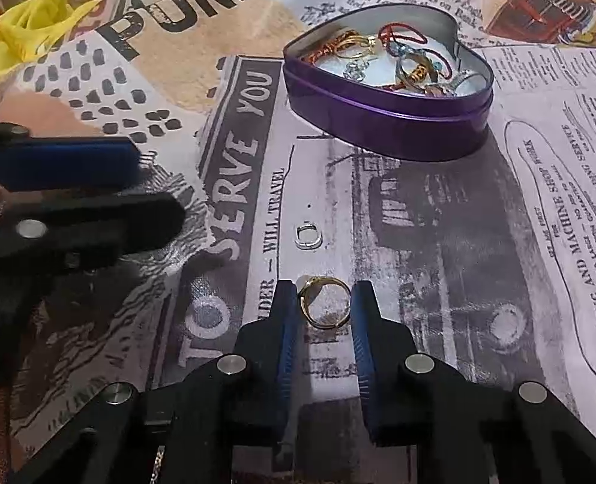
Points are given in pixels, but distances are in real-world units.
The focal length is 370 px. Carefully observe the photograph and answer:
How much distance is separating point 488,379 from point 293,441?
0.063m

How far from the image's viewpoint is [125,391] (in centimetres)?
7.1

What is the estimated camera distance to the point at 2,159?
91 mm

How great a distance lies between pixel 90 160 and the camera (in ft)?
0.374

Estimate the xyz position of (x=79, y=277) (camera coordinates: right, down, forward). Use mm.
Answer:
(-76, 14, 114)

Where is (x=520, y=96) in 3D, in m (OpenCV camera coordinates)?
(0.126, -0.080, 0.171)

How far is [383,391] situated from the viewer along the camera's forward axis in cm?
7.6

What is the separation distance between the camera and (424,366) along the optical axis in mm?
78

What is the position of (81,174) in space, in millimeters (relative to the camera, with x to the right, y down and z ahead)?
(-78, -22, 115)

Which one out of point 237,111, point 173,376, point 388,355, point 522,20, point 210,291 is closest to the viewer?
point 388,355

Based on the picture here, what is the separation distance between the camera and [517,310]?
0.111 meters

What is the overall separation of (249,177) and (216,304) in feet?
0.201

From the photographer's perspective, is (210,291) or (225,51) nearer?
(210,291)

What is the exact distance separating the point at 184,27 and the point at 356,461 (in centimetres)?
23.7

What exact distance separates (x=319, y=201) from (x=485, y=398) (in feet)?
0.330

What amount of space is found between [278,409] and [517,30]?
27.9 cm

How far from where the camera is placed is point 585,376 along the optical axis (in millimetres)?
92

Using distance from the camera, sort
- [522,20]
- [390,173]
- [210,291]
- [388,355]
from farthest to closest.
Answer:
1. [522,20]
2. [390,173]
3. [210,291]
4. [388,355]

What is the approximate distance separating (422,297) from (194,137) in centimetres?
11.8

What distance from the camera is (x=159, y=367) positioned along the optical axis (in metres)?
0.112

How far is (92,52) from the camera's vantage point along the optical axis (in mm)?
171

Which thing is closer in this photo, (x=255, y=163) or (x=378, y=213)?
(x=378, y=213)

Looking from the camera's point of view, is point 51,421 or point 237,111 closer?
point 51,421
